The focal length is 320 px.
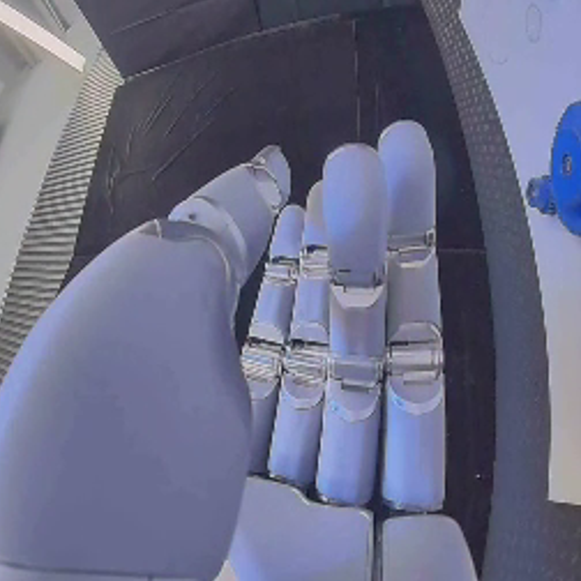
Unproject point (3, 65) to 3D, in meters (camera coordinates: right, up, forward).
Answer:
(-1.886, 1.308, 1.319)

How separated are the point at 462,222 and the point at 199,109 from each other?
87.0cm

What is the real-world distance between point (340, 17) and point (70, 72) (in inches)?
65.52

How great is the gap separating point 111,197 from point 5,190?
953mm

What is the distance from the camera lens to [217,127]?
95.6 centimetres

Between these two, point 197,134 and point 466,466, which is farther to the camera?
point 197,134

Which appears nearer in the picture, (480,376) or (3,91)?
(480,376)

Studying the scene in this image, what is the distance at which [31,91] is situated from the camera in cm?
148.5

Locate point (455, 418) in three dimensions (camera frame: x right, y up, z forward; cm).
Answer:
(38.1, -22.3, 65.5)

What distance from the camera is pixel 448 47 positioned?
0.342m

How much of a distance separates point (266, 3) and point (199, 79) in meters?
0.337

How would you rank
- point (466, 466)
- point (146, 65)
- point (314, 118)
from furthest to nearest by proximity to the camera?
point (146, 65)
point (314, 118)
point (466, 466)

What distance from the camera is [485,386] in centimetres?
65.6

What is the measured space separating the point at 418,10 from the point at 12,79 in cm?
248.3

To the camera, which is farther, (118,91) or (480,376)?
(118,91)

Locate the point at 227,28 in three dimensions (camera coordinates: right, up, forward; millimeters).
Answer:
(-197, 792, 1010)

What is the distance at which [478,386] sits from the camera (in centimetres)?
66.0

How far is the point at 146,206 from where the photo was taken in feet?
3.095

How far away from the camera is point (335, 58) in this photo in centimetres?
92.8

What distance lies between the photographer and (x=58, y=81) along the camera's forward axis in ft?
4.766

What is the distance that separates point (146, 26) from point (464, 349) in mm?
1354

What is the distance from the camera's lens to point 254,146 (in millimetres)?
901

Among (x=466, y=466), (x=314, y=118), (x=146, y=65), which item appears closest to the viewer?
(x=466, y=466)
